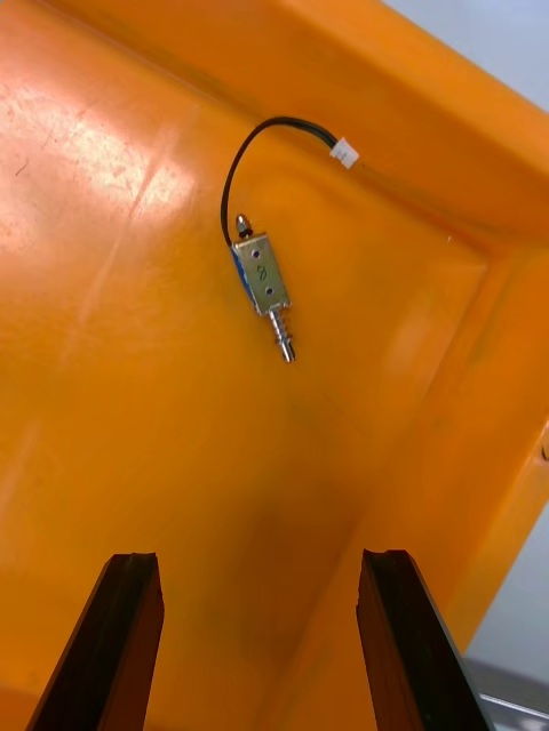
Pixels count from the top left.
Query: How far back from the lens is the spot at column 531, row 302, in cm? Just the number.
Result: 17.2
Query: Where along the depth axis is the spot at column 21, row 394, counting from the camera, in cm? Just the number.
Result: 18.1
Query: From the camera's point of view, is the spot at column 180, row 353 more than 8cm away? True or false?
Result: True
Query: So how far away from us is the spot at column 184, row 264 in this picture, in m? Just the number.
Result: 0.184
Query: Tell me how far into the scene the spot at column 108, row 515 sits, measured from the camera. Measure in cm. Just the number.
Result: 19.4
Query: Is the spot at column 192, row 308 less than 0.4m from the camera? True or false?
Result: True
